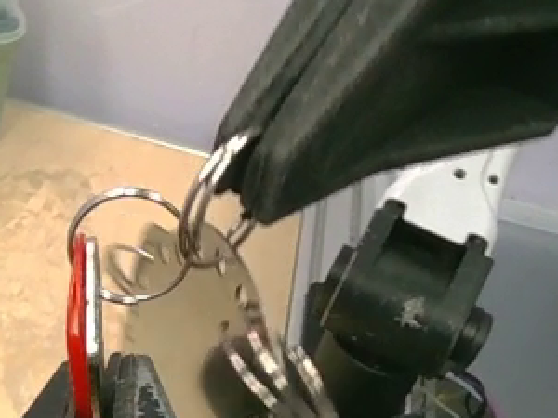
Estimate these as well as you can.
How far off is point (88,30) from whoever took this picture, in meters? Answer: About 0.717 m
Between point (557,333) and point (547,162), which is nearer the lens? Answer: Point (557,333)
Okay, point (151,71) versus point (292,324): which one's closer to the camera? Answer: Point (292,324)
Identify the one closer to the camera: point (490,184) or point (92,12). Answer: Point (490,184)
